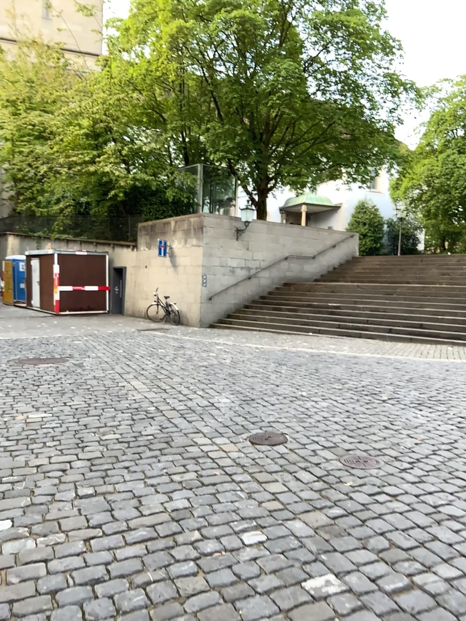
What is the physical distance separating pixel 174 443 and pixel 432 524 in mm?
1973

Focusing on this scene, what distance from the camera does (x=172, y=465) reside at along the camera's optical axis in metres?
3.52

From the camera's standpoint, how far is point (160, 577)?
7.21ft

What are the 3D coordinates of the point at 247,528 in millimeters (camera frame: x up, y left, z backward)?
(-1110, -68, -2619)

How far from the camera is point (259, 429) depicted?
4418mm

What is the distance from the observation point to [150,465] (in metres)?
3.51

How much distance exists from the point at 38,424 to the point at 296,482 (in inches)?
94.2

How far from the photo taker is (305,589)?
2.12 meters

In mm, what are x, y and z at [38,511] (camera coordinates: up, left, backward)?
(-1097, 1053, -2805)

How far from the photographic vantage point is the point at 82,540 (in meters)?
2.50

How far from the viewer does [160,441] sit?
159 inches

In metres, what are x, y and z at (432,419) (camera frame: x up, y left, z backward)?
(-1.00, -1.79, -4.70)

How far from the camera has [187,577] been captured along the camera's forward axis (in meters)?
2.20

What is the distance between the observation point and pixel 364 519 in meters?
2.75
